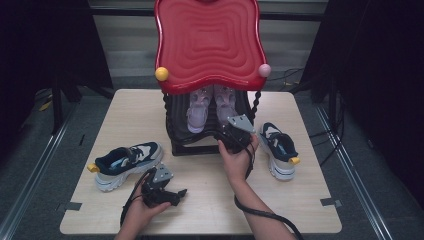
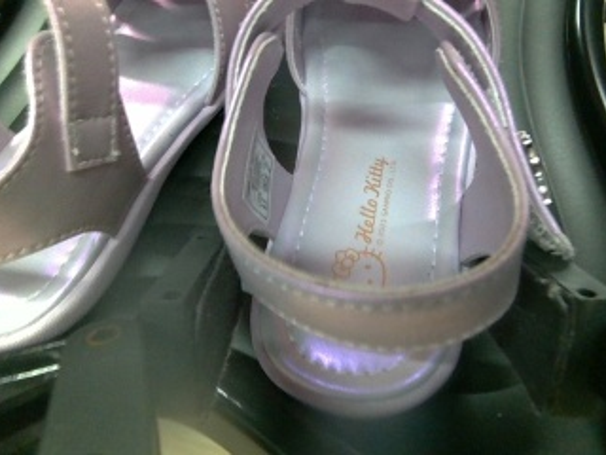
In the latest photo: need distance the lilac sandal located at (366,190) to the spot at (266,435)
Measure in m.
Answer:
0.069 m.
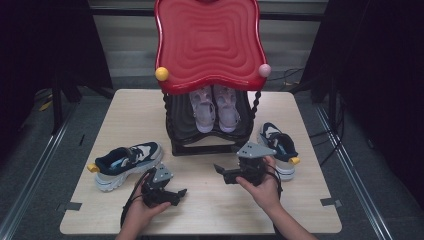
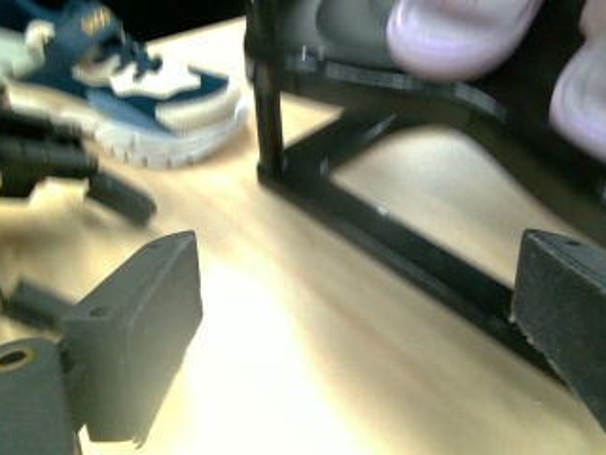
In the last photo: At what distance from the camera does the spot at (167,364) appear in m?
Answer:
0.078 m.
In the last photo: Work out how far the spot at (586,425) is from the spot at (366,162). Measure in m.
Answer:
0.205 m.
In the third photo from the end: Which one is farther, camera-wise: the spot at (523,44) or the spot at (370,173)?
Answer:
The spot at (523,44).
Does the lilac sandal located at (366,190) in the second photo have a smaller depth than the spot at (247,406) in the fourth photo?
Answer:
Yep.
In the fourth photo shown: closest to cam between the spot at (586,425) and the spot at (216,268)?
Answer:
The spot at (586,425).
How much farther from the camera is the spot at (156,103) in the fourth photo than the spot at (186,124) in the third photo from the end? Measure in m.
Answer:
0.158 m.
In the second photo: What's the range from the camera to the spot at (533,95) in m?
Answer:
0.140 m.
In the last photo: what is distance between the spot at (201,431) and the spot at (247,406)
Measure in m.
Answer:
0.021 m.
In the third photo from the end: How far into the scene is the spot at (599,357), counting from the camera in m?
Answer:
0.067 m.
